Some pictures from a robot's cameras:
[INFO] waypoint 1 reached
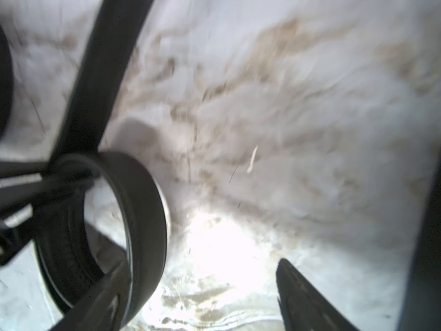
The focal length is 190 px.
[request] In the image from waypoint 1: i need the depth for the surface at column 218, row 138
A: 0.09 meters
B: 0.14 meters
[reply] B
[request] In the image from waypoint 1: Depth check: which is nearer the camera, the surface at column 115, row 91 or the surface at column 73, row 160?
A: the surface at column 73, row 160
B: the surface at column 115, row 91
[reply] A
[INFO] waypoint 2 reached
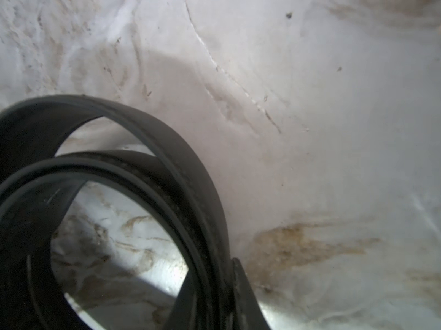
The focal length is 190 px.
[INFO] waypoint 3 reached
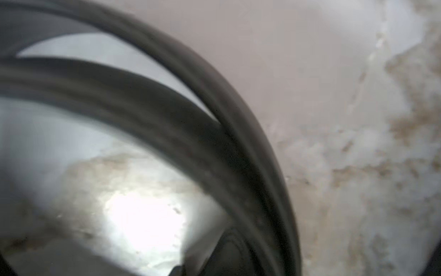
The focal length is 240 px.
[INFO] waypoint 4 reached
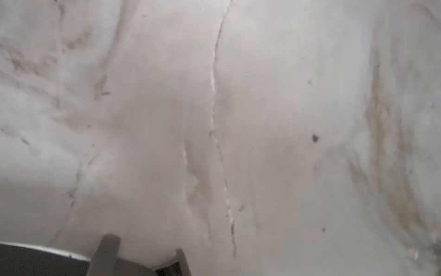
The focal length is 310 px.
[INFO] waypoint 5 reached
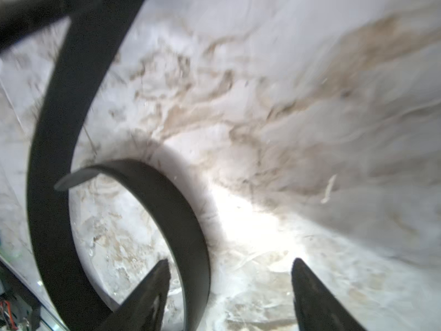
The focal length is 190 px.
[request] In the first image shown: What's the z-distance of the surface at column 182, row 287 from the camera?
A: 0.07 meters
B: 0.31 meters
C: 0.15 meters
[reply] C
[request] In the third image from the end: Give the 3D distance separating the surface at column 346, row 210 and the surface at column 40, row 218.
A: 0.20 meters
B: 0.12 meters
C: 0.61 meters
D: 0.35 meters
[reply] B
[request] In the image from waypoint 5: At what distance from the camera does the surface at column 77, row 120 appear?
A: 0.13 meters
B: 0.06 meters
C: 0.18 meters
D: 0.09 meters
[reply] C
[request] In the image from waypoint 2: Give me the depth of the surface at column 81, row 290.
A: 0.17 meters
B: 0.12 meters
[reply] B
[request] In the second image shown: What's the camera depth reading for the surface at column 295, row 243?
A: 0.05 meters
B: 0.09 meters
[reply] B
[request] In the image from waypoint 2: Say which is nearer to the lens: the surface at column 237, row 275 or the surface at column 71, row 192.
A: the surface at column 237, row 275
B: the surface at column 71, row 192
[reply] A
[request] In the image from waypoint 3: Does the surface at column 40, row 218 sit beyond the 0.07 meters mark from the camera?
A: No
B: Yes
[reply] B
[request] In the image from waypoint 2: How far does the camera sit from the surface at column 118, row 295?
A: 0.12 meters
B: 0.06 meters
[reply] A
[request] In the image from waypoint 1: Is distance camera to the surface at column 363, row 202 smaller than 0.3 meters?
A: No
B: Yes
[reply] B
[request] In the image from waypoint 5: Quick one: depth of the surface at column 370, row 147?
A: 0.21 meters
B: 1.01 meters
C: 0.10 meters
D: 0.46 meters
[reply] C
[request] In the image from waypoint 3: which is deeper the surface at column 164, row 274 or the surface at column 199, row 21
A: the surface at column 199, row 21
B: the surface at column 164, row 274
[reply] B
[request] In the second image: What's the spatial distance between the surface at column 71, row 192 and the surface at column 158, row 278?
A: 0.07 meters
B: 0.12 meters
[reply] A
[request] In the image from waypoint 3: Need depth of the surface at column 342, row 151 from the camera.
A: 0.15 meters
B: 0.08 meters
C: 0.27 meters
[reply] B
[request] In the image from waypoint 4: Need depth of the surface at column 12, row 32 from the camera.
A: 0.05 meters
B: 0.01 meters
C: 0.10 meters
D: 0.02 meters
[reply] C
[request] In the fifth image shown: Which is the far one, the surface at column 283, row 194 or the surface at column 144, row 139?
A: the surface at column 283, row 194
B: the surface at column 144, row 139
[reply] B
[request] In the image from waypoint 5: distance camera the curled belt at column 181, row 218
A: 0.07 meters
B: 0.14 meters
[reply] B
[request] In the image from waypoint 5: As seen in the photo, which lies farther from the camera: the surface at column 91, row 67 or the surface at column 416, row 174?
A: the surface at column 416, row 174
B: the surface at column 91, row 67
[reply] B
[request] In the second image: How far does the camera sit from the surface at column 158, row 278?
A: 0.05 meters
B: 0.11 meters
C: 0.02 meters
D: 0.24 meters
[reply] B
